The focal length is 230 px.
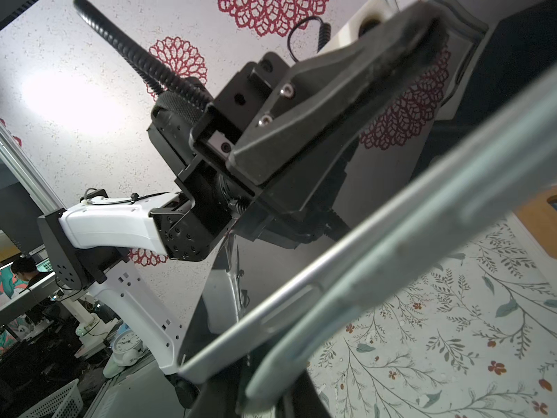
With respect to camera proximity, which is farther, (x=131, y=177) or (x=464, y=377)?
(x=131, y=177)

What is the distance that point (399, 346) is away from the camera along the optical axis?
0.405 metres

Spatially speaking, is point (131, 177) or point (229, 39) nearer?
point (229, 39)

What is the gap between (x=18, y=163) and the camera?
0.570 meters

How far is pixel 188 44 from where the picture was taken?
0.587 metres

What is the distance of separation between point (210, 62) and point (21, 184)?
2.161ft

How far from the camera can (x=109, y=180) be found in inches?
25.00

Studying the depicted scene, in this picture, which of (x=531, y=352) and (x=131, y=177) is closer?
(x=531, y=352)

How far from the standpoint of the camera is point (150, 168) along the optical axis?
64.3 centimetres

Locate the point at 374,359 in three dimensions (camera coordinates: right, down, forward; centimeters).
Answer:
(15.7, 23.3, 40.8)

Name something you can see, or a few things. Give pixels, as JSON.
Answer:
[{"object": "phone case", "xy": [380, 289]}]

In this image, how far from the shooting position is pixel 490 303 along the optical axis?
1.287 ft

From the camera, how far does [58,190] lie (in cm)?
62.1

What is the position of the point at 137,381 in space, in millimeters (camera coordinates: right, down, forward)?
(-443, 503, 703)

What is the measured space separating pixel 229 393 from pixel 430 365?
409 millimetres

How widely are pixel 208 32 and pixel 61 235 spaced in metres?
0.561

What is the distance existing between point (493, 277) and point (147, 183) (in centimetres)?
79.6

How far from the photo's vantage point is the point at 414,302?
45.7 cm
